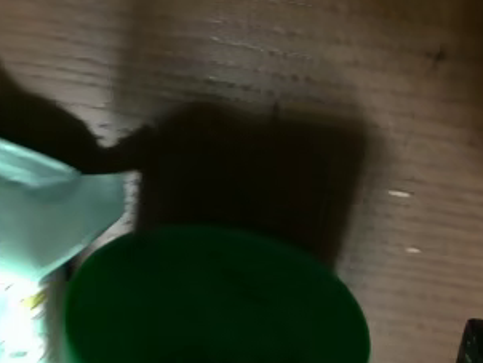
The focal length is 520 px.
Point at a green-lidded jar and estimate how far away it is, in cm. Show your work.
Location: (215, 351)
Endpoints: (63, 349), (368, 349)
Apparent size = 368 − 63 = 305 px
Physical size ≈ 6.0 cm
Distance = focal length × physical size ÷ apparent size = 520 × 6.0 ÷ 305 = 10.2 cm
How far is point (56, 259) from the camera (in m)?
0.12
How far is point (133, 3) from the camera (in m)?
0.12
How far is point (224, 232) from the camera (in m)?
0.14
